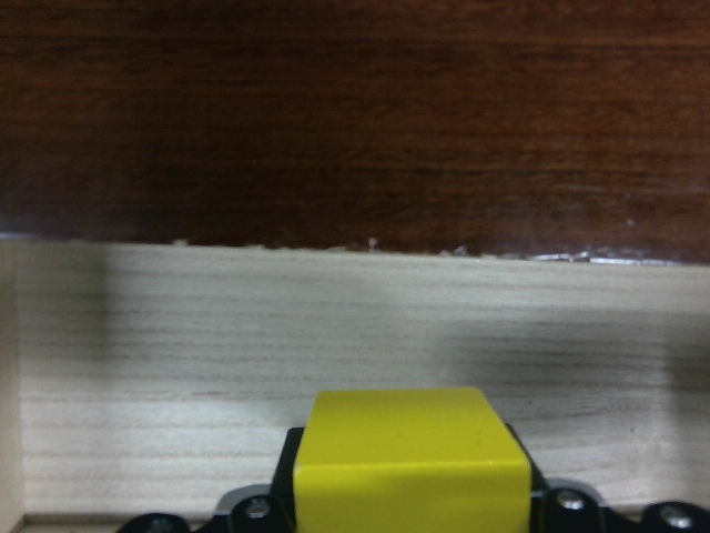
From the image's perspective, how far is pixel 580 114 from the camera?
131mm

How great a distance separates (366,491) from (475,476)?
0.081 feet

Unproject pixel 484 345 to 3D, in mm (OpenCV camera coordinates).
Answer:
(51, 33, 211)

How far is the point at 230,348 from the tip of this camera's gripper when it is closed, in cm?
7.9

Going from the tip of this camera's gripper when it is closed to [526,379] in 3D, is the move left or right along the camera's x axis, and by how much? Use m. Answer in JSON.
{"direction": "right", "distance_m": 0.057}

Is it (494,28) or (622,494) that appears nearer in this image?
(494,28)

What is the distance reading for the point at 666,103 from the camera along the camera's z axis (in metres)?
0.132

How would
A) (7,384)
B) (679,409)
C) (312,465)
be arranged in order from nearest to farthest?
1. (312,465)
2. (7,384)
3. (679,409)

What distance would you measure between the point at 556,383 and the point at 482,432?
0.099m

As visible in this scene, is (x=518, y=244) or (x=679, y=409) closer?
(x=518, y=244)

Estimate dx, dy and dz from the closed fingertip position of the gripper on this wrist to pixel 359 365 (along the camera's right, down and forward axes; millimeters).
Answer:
(-12, -17, 50)

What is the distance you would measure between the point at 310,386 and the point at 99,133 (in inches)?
4.91

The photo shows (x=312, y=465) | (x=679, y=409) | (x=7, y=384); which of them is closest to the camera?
(x=312, y=465)

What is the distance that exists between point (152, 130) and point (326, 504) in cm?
9.7

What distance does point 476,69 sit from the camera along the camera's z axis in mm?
129

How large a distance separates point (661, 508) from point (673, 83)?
0.102 meters

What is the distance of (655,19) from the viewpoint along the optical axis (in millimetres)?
132

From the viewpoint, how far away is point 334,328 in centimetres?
20.9

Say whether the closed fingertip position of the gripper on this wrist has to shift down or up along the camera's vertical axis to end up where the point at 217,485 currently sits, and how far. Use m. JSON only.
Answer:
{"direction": "down", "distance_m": 0.027}

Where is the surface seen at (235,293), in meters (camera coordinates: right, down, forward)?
(-0.050, 0.011, 0.206)

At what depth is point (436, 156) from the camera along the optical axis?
13.0cm

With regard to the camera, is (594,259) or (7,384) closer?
(594,259)

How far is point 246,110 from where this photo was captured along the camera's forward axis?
0.127 meters

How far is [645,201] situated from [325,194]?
3.25 inches

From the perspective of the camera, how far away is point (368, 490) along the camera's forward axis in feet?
0.379

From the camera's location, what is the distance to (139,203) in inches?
4.99

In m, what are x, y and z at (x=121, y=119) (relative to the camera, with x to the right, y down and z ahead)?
(-0.058, -0.036, 0.125)
